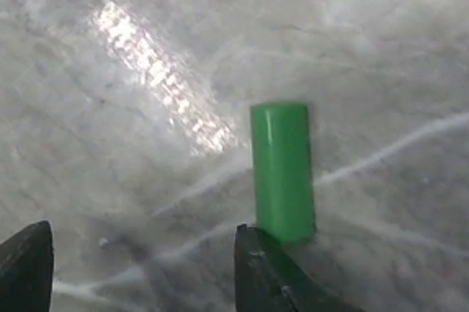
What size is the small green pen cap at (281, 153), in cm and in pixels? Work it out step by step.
Physical size ≈ 3.1 cm
Opposite edges: (278, 104), (287, 242)
Size in the image = √((287 − 278)² + (242 − 104)²) = 138 px
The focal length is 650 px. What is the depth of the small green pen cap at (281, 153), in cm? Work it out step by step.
Distance from the camera = focal length × physical size / size in the image = 650 × 3.1 / 138 = 14.6 cm
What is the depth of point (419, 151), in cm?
13.7
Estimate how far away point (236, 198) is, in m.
0.155
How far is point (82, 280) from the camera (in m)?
0.177
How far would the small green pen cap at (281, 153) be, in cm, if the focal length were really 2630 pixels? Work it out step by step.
Distance from the camera = focal length × physical size / size in the image = 2630 × 3.1 / 138 = 59.1 cm
